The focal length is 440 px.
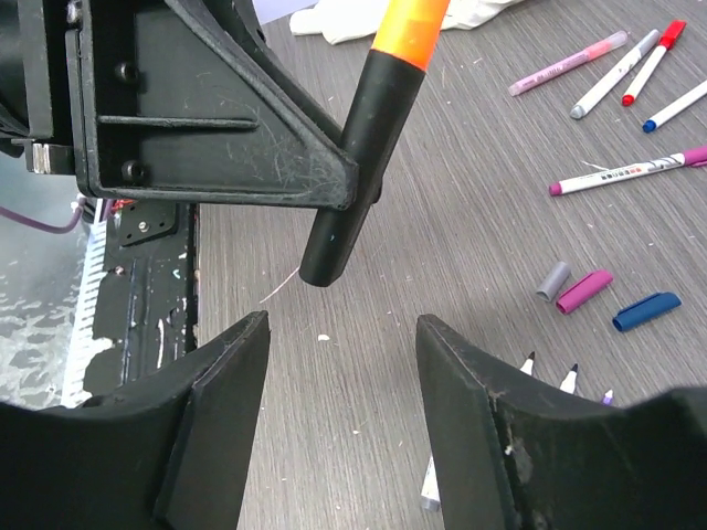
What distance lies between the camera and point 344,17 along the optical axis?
54.0 centimetres

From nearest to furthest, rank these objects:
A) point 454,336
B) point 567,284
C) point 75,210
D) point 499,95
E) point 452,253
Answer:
point 454,336
point 567,284
point 452,253
point 499,95
point 75,210

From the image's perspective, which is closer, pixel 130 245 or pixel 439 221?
pixel 439 221

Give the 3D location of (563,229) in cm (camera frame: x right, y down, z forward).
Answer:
(17.2, -3.3, 34.3)

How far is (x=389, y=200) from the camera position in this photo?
1.329ft

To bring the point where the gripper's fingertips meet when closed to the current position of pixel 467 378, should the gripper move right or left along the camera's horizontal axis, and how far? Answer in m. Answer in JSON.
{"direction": "right", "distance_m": 0.027}

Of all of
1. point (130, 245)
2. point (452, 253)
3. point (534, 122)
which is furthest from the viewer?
point (130, 245)

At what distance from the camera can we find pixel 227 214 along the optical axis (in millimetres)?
456

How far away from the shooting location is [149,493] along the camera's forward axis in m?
0.064

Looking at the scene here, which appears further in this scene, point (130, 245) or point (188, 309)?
point (130, 245)

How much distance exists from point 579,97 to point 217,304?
390mm

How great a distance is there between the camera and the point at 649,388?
10.76 inches

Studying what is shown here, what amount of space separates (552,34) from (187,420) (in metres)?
0.529

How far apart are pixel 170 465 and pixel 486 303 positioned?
29.5cm

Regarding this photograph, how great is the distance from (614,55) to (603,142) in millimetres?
115

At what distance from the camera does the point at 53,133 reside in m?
0.132

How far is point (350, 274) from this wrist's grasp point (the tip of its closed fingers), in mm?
228

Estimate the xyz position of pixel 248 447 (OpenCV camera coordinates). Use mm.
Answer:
(-27, 49, 118)

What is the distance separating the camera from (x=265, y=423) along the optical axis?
0.332m

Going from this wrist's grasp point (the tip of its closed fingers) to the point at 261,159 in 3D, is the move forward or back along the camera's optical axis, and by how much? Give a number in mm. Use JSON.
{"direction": "back", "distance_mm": 19}

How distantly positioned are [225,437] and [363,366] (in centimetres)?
24.2

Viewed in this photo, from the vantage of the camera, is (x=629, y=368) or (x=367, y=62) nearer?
(x=367, y=62)

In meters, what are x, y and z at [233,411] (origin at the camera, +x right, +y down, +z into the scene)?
(-0.027, 0.034, 0.103)

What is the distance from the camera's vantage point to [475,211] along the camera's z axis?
0.374 metres

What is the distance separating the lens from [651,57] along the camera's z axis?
39.4cm

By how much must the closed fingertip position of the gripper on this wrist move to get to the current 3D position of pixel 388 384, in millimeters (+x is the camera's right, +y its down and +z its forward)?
(32, 67, 171)

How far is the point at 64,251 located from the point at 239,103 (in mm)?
472
